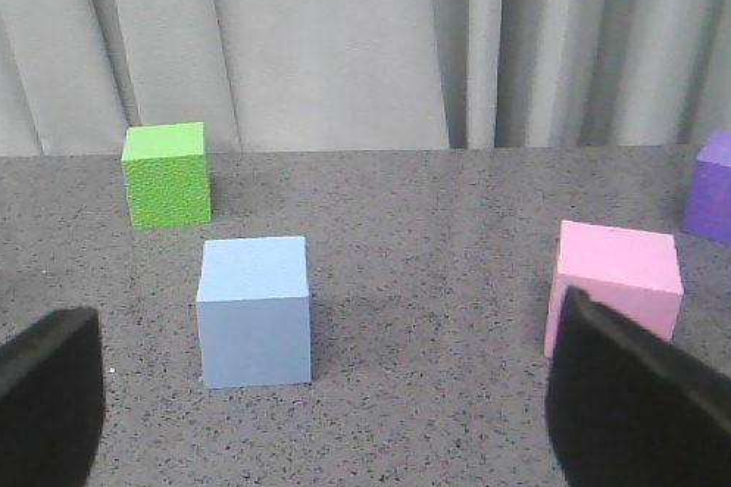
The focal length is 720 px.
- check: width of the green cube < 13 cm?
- yes
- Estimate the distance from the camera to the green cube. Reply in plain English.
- Around 53.4 cm.
